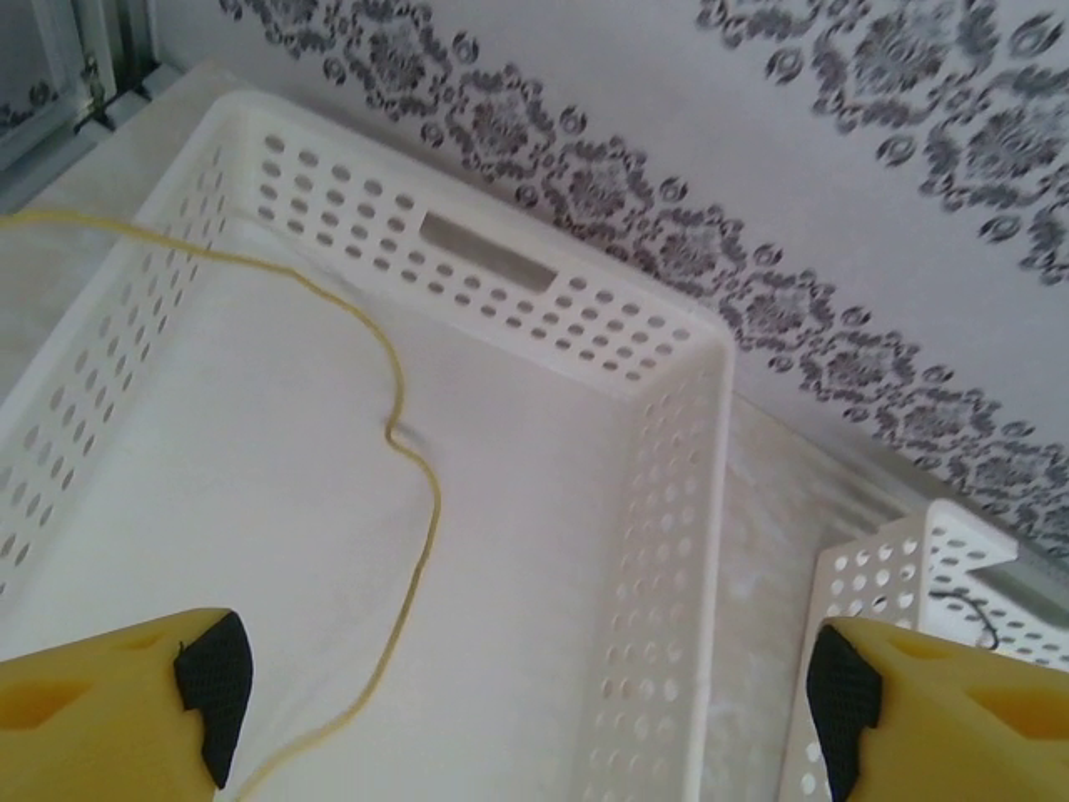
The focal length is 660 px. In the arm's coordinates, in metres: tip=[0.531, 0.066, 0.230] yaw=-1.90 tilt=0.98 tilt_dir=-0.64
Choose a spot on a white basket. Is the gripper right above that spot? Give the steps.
White basket: at (194, 458)
Going straight down, the gripper lands at: (310, 697)
Offset right in the image: about -0.063 m
Offset up in the image: about 0.094 m
Image right, in the arm's axes = (cos(yaw), sin(yaw)) = (cos(-1.90), sin(-1.90)) = (-0.323, -0.946)
Image up, in the arm's axes = (-sin(yaw), cos(yaw)) = (0.946, -0.323)
Move = offset right * image right + offset up * image up = -0.063 * (-0.323, -0.946) + 0.094 * (0.946, -0.323) = (0.109, 0.029) m
Goal = tip + move = (0.531, 0.066) + (0.109, 0.029) = (0.640, 0.095) m
Distance to move = sqrt(0.109^2 + 0.029^2) = 0.113 m
Lined up (within 0.02 m)? 0.113 >= 0.02, so no
